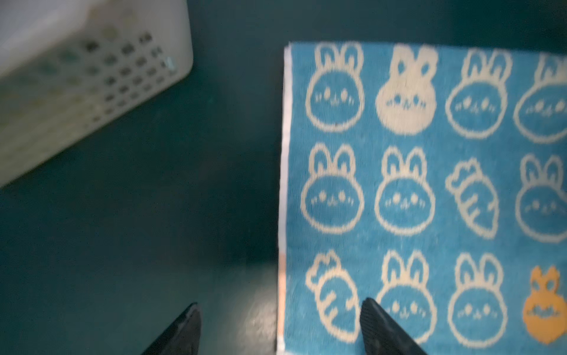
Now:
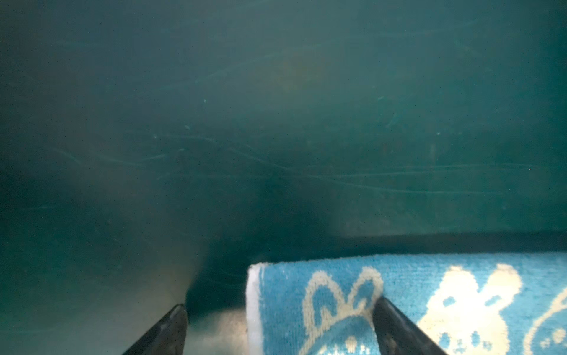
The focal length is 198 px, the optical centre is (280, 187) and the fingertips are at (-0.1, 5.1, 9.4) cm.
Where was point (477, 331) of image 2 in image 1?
[417, 94]
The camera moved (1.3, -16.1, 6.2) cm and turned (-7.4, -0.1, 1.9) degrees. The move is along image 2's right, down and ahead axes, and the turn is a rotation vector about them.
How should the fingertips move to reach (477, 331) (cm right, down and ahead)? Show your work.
In image 1: (417, 94)
Lens distortion: small
Corrected for the turn = (417, 94) rotated by (7.4, 0.1, -1.9) degrees = (424, 55)
Disparity in y = 55 - 331 = -276 px
Pixels from centre = 55 - 187 = -132 px
Depth = (focal length * move down - pixels from centre * move ahead) / disparity = (198 * (-16.1) - (-132) * 6.2) / (-276) = (-3187.8 - (-818.4)) / (-276) = -2369.4 / (-276) = 8.6 cm
Right of the camera ~ 8.6 cm
Down from the camera ~ 5.8 cm
From the fingertips = (right, down, depth) - fingertips = (8.6, 5.8, 8.6) - (-0.1, 5.1, 9.4) = (8.7, 0.7, -0.8) cm
Between the fingers? no
